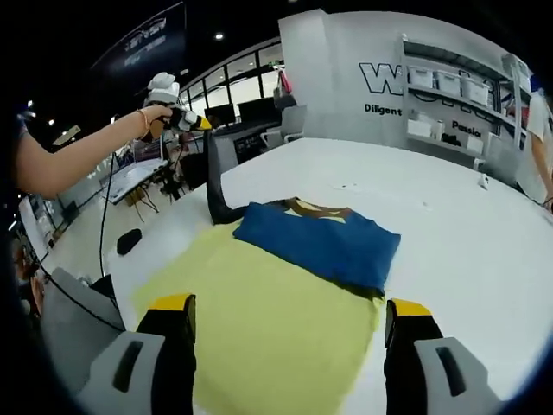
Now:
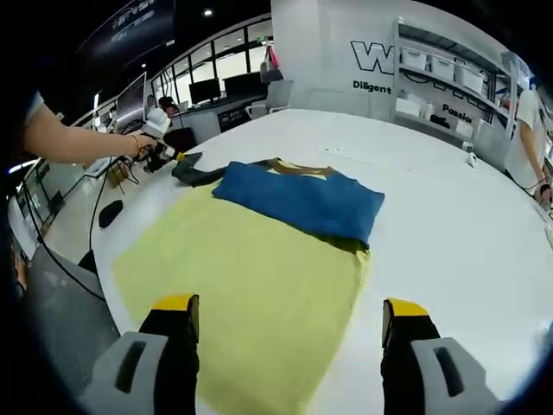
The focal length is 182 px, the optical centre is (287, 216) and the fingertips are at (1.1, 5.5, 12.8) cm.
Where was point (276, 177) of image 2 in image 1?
[295, 219]
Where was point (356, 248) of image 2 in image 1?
[372, 295]
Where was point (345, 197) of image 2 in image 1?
[362, 241]
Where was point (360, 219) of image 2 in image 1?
[377, 264]
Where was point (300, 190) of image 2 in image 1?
[319, 234]
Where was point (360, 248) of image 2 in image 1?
[376, 295]
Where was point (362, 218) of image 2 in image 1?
[379, 263]
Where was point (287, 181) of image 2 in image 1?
[306, 225]
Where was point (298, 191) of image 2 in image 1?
[317, 235]
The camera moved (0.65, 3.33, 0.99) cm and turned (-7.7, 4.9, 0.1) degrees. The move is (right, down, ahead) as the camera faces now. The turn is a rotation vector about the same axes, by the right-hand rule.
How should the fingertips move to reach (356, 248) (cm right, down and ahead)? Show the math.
Same point in image 1: (372, 295)
Lens distortion: too large to triangulate
Depth ≈ 21.9 cm
Right of the camera ≈ 8.8 cm
Down from the camera ≈ 4.1 cm
From the fingertips = (right, down, depth) - fingertips = (8.8, 4.1, 21.9) - (1.1, 5.5, 12.8) = (7.7, -1.4, 9.1) cm
Would closing now pinch that exact spot? no
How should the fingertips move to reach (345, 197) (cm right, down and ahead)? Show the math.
Same point in image 1: (362, 241)
Lens distortion: too large to triangulate
Depth ≈ 29.6 cm
Right of the camera ≈ 9.7 cm
Down from the camera ≈ -3.2 cm
From the fingertips = (right, down, depth) - fingertips = (9.7, -3.2, 29.6) - (1.1, 5.5, 12.8) = (8.6, -8.7, 16.8) cm
Would closing now pinch that exact spot? no
